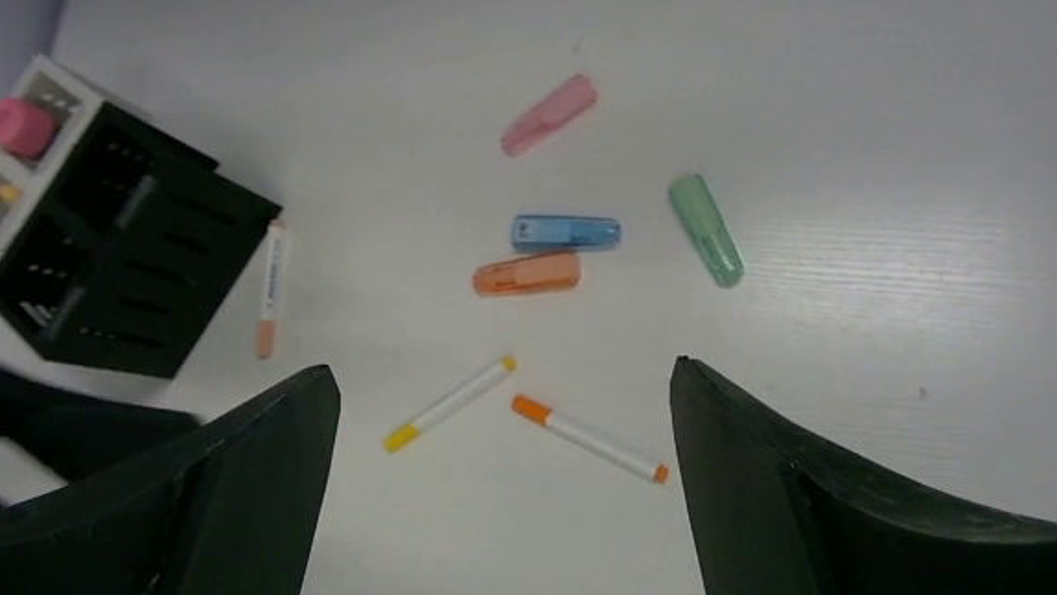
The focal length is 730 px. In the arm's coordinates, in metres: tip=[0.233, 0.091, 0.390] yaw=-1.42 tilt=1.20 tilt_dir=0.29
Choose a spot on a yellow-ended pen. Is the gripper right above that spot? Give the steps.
Yellow-ended pen: at (450, 402)
Going straight down, the gripper lands at: (717, 468)
Offset right in the image ≈ -0.193 m
Offset up in the image ≈ 0.053 m
Image right, in the arm's axes = (cos(yaw), sin(yaw)) = (cos(-1.42), sin(-1.42)) = (0.150, -0.989)
Image up, in the arm's axes = (-sin(yaw), cos(yaw)) = (0.989, 0.150)
Move = offset right × image right + offset up × image up = -0.193 × (0.150, -0.989) + 0.053 × (0.989, 0.150) = (0.023, 0.199) m
Goal = tip + move = (0.233, 0.091) + (0.023, 0.199) = (0.256, 0.290) m
Length of the move = √(0.023² + 0.199²) = 0.200 m
Lined up (within 0.02 m)? 0.200 ≥ 0.02, so no
